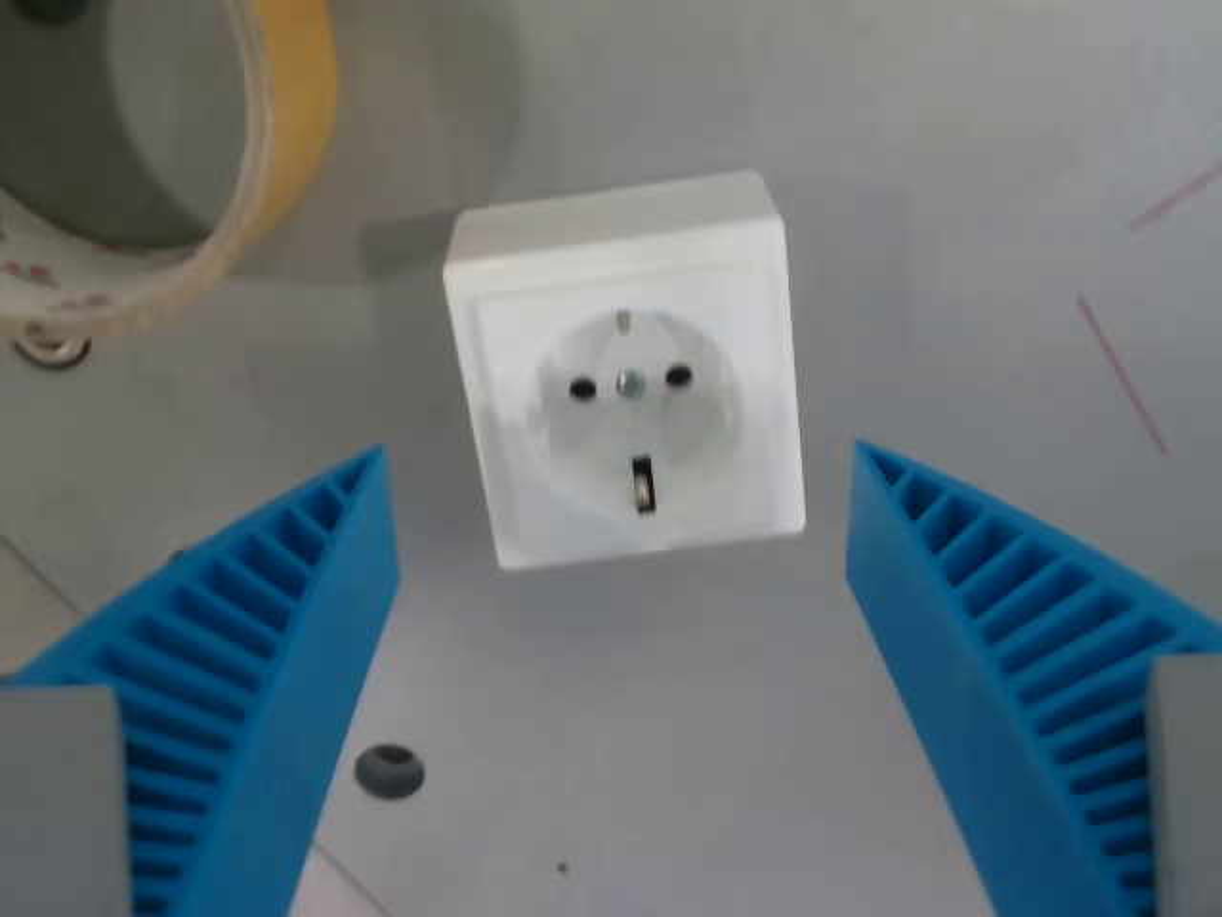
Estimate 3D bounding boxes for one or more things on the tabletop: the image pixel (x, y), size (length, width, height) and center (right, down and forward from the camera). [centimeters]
1. white power socket: [627, 358]; [6.3, 6.0, 4.9]; [0.4, -2.0, 23.3] cm

